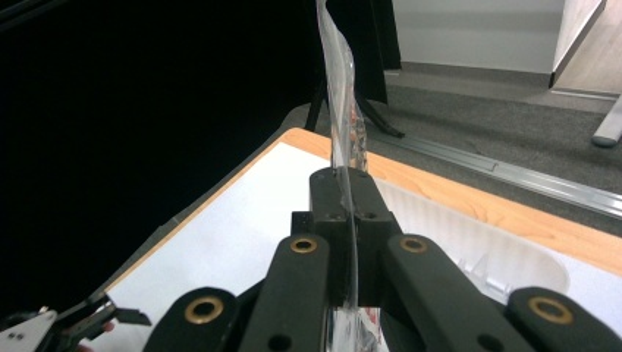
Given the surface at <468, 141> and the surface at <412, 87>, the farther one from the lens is the surface at <412, 87>.
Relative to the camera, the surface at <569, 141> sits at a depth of 122 centimetres.
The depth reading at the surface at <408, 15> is 166 centimetres.
